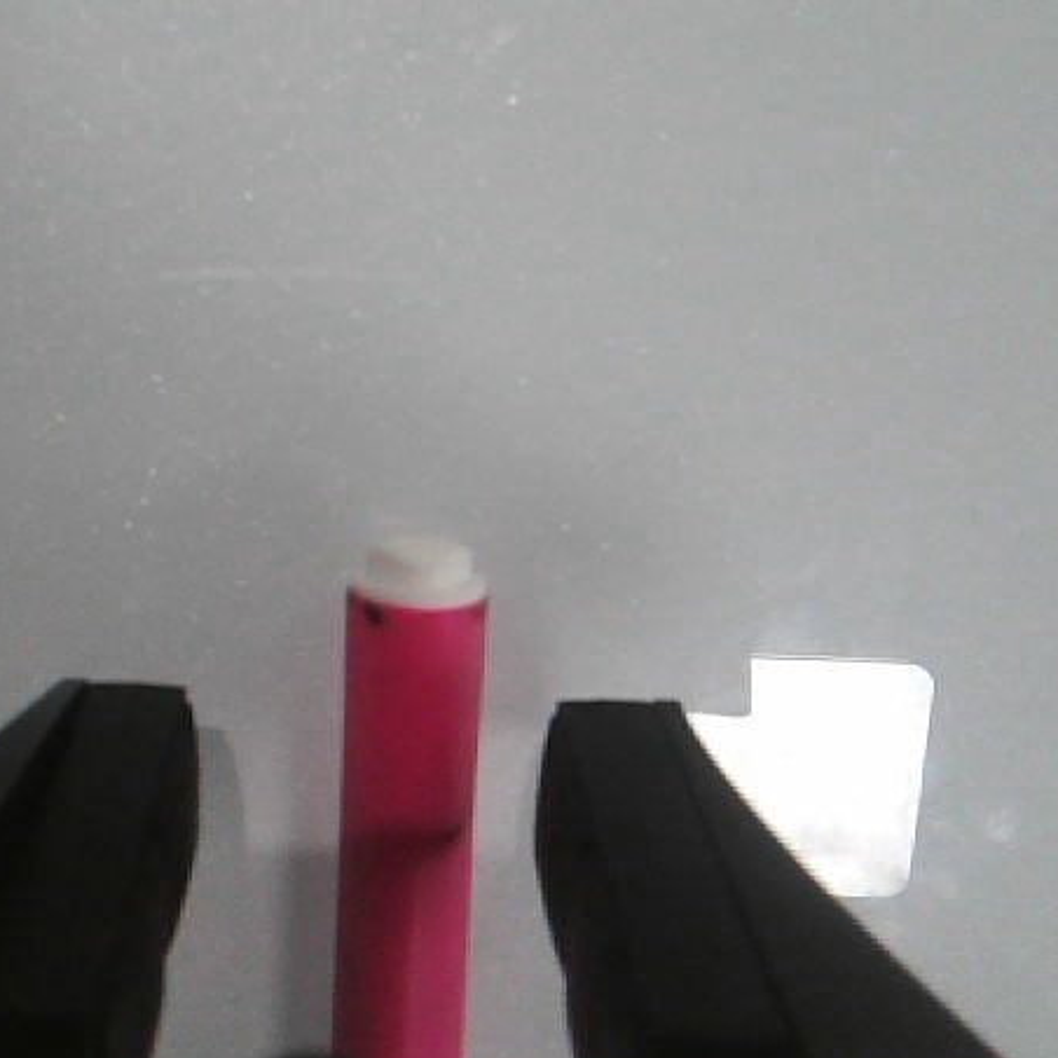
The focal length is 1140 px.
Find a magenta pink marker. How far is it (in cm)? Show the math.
Position in the image: (417, 609)
Endpoints: (342, 827), (471, 831)
Size in pixels = √((471 - 342)² + (831 - 827)²) = 129 px
Real size ≈ 1.4 cm
Depth = focal length · real size / size in pixels = 1140 · 1.4 / 129 = 12.4 cm
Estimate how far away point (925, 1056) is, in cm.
6.9
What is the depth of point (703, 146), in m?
0.13
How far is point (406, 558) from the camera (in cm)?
13.0
